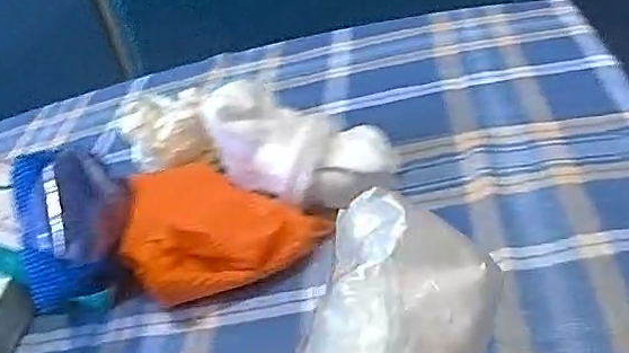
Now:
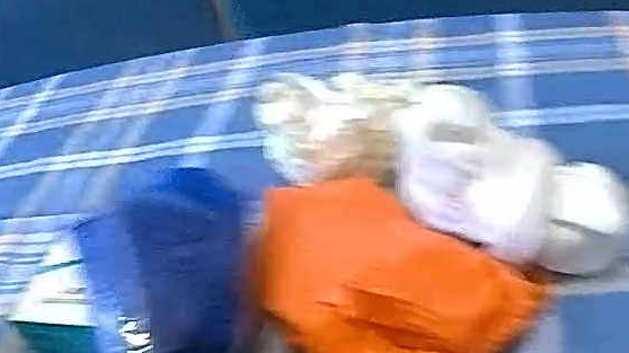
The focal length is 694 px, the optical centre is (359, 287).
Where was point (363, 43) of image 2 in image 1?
[224, 69]
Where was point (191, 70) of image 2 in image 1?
[89, 108]
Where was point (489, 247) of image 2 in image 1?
[279, 196]
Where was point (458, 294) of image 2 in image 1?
[250, 228]
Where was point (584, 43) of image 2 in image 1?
[403, 42]
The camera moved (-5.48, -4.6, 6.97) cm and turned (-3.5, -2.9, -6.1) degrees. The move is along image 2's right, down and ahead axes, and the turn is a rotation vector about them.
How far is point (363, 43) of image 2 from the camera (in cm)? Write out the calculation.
Match in image 1: (224, 69)
Lens distortion: too large to triangulate
Depth by eye ≈ 38.2 cm
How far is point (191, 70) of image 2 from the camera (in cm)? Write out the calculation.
Match in image 1: (89, 108)
Lens distortion: too large to triangulate
Depth by eye ≈ 39.8 cm
